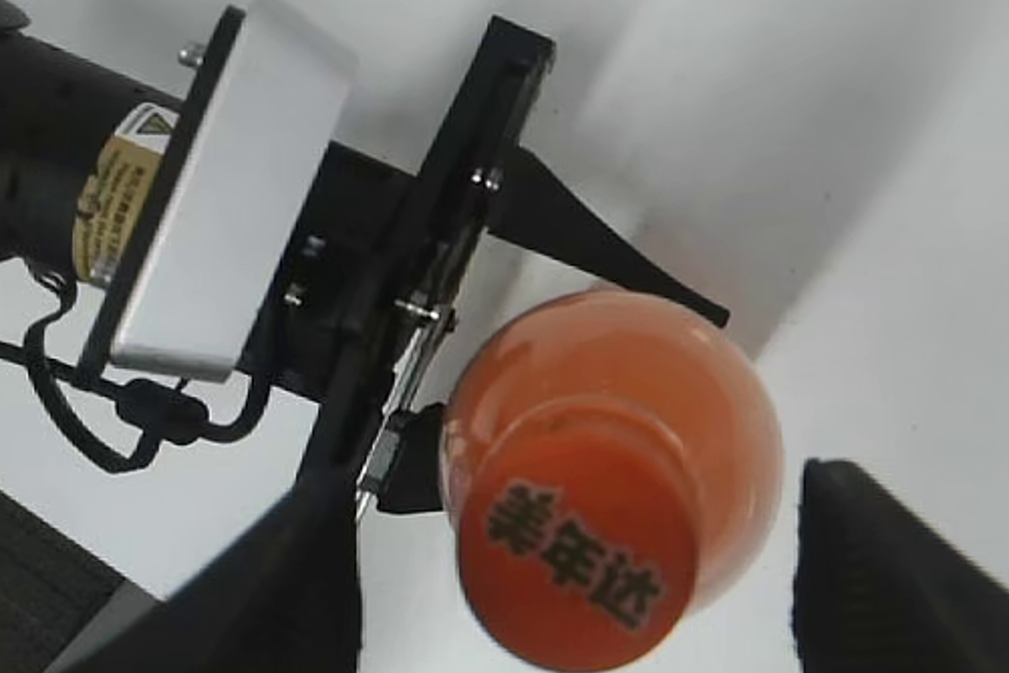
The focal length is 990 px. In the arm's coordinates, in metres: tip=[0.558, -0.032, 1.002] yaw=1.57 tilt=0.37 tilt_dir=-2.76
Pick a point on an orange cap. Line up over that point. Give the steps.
Orange cap: at (579, 518)
Where the gripper would land: (581, 544)
Offset right in the image ≈ 0.002 m
Offset up in the image ≈ 0.007 m
Image right, in the arm's axes = (cos(yaw), sin(yaw)) = (cos(1.57), sin(1.57)) = (0.001, 1.000)
Image up, in the arm's axes = (-sin(yaw), cos(yaw)) = (-1.000, 0.001)
Move = offset right * image right + offset up * image up = 0.002 * (0.001, 1.000) + 0.007 * (-1.000, 0.001) = (-0.007, 0.002) m
Goal = tip + move = (0.558, -0.032) + (-0.007, 0.002) = (0.551, -0.030) m
Distance to move = sqrt((-0.007)^2 + 0.002^2) = 0.007 m
Lined up before moving (within 0.02 m)? 0.007 < 0.02, so yes
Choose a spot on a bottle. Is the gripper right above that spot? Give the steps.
Bottle: at (611, 452)
Where the gripper would land: (581, 544)
Offset right in the image ≈ 0.005 m
Offset up in the image ≈ 0.014 m
Image right, in the arm's axes = (cos(yaw), sin(yaw)) = (cos(1.57), sin(1.57)) = (0.001, 1.000)
Image up, in the arm's axes = (-sin(yaw), cos(yaw)) = (-1.000, 0.001)
Move = offset right * image right + offset up * image up = 0.005 * (0.001, 1.000) + 0.014 * (-1.000, 0.001) = (-0.014, 0.005) m
Goal = tip + move = (0.558, -0.032) + (-0.014, 0.005) = (0.544, -0.027) m
Distance to move = sqrt((-0.014)^2 + 0.005^2) = 0.015 m
Lined up (within 0.02 m)? 0.015 < 0.02, so yes
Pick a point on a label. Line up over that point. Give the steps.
Label: at (113, 196)
Where the gripper would land: (581, 544)
Offset right in the image ≈ -0.126 m
Offset up in the image ≈ 0.049 m
Image right, in the arm's axes = (cos(yaw), sin(yaw)) = (cos(1.57), sin(1.57)) = (0.001, 1.000)
Image up, in the arm's axes = (-sin(yaw), cos(yaw)) = (-1.000, 0.001)
Move = offset right * image right + offset up * image up = -0.126 * (0.001, 1.000) + 0.049 * (-1.000, 0.001) = (-0.049, -0.126) m
Goal = tip + move = (0.558, -0.032) + (-0.049, -0.126) = (0.509, -0.158) m
Distance to move = sqrt((-0.049)^2 + (-0.126)^2) = 0.135 m
Lined up before moving (within 0.02 m)? 0.135 >= 0.02, so no
